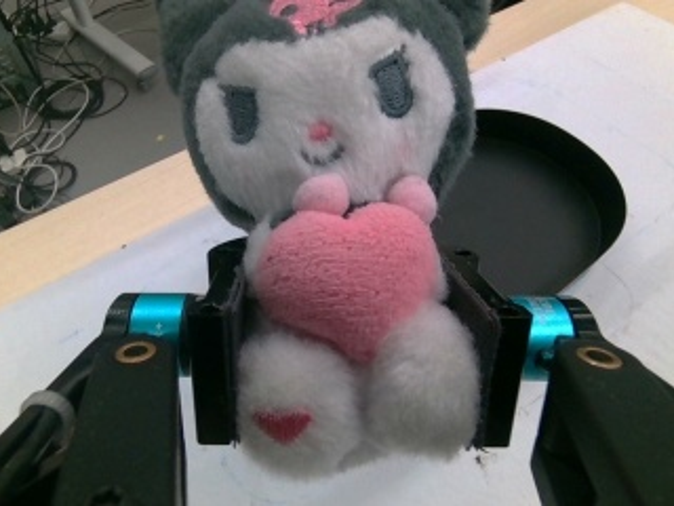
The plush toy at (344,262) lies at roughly 59 mm from the camera.
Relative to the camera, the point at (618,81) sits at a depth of 455 mm.
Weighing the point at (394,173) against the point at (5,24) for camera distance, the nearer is the point at (394,173).
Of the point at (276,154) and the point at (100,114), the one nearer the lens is the point at (276,154).
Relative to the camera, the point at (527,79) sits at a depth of 448 mm.
